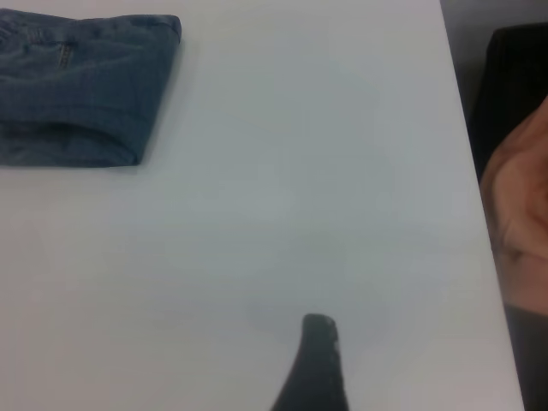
Comparing how far the spot at pixel (x=34, y=188) and the spot at pixel (x=401, y=380) are from the camera, the farther is the spot at pixel (x=34, y=188).
In the real scene, the spot at pixel (x=34, y=188) and the spot at pixel (x=479, y=288) are separated by 42 centimeters, point to point.
The camera is separated from the spot at pixel (x=456, y=344) by 42 centimeters.
The spot at pixel (x=479, y=288) has a depth from the camera of 45 centimeters.
The Euclidean distance from the spot at pixel (x=401, y=380) to the spot at pixel (x=324, y=166) measures 22 centimeters.
The camera is separated from the spot at pixel (x=324, y=166) by 52 centimeters.
